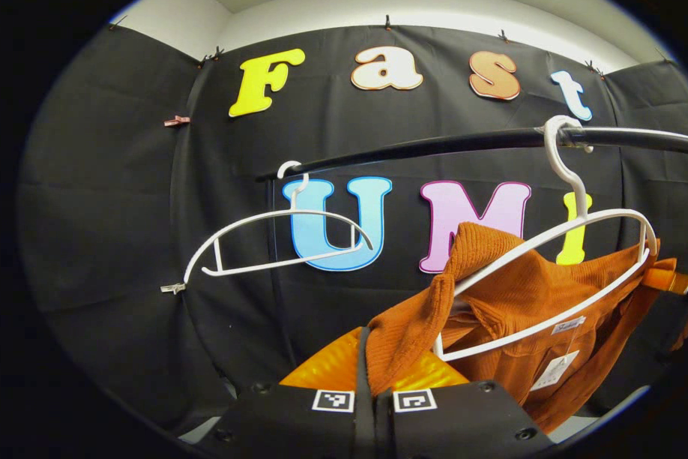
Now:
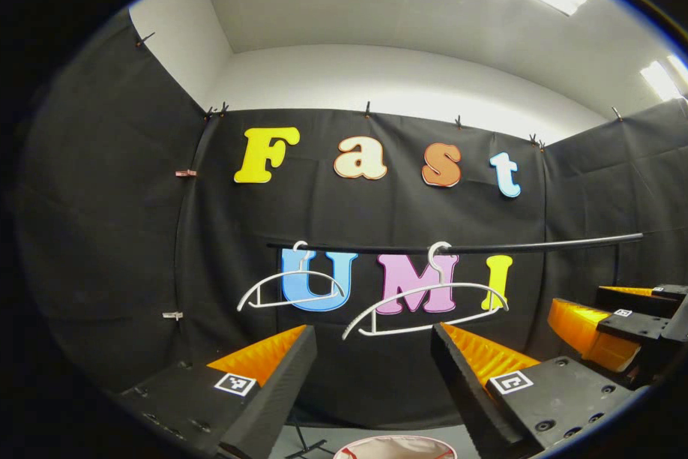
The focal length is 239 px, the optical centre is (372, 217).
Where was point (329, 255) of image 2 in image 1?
[351, 188]
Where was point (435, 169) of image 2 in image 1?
[487, 79]
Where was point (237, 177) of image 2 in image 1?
[233, 110]
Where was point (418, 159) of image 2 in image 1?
[462, 68]
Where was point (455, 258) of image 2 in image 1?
[527, 190]
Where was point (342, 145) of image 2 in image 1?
[360, 57]
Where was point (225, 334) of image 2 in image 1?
[234, 305]
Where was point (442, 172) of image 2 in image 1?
[496, 82]
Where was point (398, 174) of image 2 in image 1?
[438, 83]
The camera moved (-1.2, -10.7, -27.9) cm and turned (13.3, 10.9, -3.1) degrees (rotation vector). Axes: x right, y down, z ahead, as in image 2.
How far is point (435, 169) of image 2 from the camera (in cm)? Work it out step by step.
In image 1: (487, 79)
Lens distortion: too large to triangulate
Depth ≈ 110.8 cm
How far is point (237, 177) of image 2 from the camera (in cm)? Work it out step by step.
In image 1: (233, 110)
Lens distortion: too large to triangulate
Depth ≈ 96.8 cm
